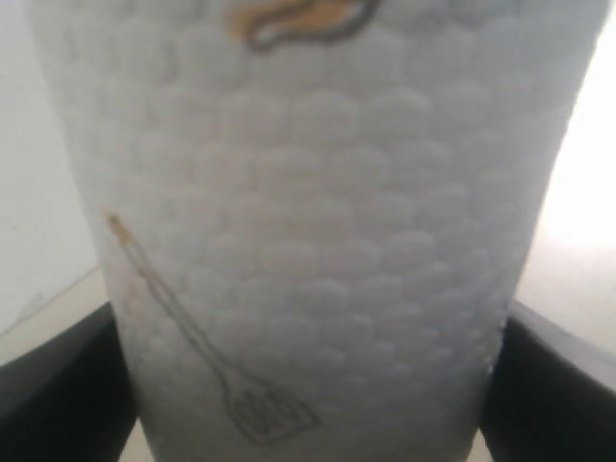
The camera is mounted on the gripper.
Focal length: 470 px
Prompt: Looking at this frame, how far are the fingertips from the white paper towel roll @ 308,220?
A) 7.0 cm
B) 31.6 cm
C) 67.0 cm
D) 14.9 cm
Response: A

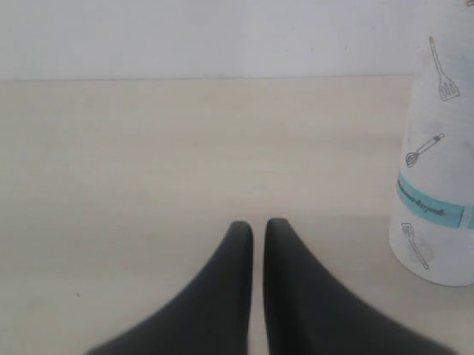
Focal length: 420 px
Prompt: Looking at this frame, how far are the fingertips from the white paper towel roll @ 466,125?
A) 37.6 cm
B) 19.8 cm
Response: B

